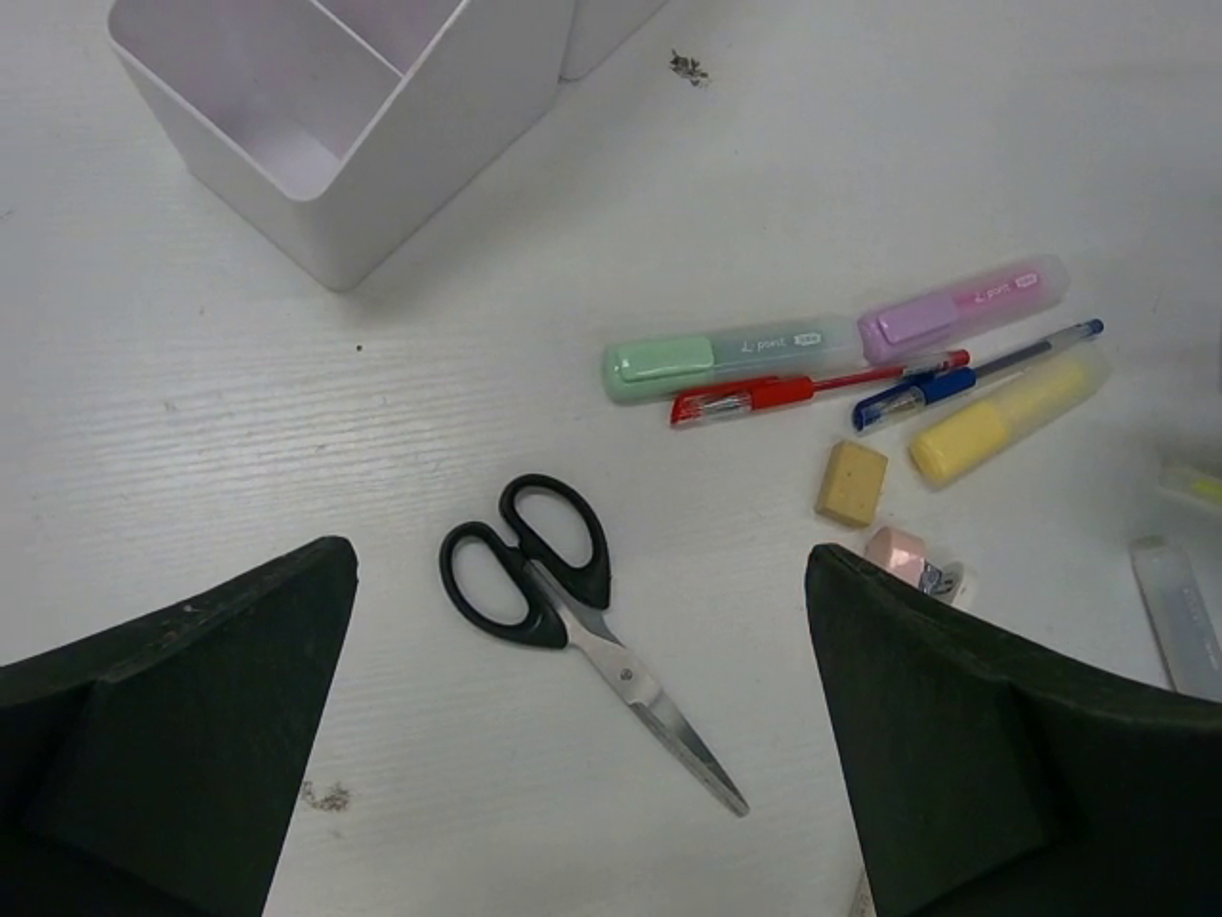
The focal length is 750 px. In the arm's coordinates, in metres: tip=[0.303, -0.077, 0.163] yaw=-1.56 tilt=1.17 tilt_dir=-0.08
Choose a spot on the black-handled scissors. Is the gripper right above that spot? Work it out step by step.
Black-handled scissors: at (573, 621)
Spot straight below the gripper: (515, 614)
Offset right in the picture ≈ 0.022 m
Offset up in the picture ≈ -0.002 m
Picture right, in the arm's axes = (cos(yaw), sin(yaw)) = (cos(-1.56), sin(-1.56)) = (0.011, -1.000)
Picture up, in the arm's axes = (-sin(yaw), cos(yaw)) = (1.000, 0.011)
Move = offset right · picture right + offset up · picture up = 0.022 · (0.011, -1.000) + (-0.002) · (1.000, 0.011) = (-0.002, -0.022) m
Target = tip + move = (0.303, -0.077) + (-0.002, -0.022) = (0.301, -0.099) m
Length of the move = √((-0.002)² + (-0.022)²) = 0.022 m
Lined up (within 0.02 m)? 0.022 ≥ 0.02, so no
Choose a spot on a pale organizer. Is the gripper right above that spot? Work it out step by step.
Pale organizer: at (363, 211)
Spot straight below the gripper: (515, 614)
Offset right in the picture ≈ -0.064 m
Offset up in the picture ≈ 0.137 m
Picture right, in the arm's axes = (cos(yaw), sin(yaw)) = (cos(-1.56), sin(-1.56)) = (0.011, -1.000)
Picture up, in the arm's axes = (-sin(yaw), cos(yaw)) = (1.000, 0.011)
Move = offset right · picture right + offset up · picture up = -0.064 · (0.011, -1.000) + 0.137 · (1.000, 0.011) = (0.136, 0.066) m
Target = tip + move = (0.303, -0.077) + (0.136, 0.066) = (0.439, -0.011) m
Length of the move = √(0.136² + 0.066²) = 0.151 m
Lined up (within 0.02 m)? 0.151 ≥ 0.02, so no
